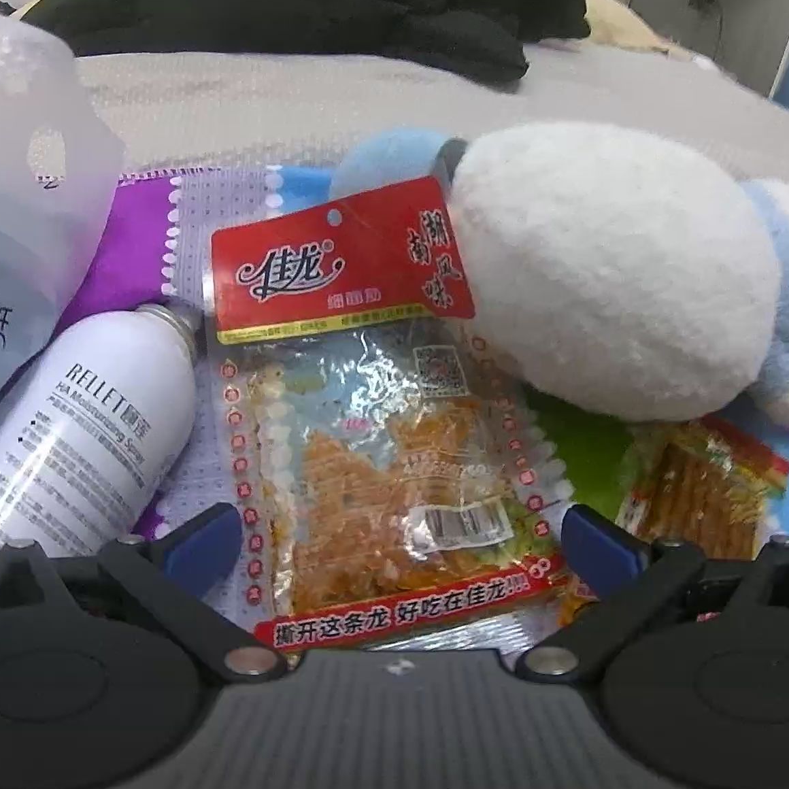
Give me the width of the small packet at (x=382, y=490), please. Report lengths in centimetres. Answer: 9.1
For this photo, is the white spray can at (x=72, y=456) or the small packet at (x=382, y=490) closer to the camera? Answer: white spray can
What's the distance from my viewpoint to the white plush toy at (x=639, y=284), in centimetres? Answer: 11.3
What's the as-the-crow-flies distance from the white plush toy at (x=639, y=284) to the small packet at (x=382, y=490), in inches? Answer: 3.5
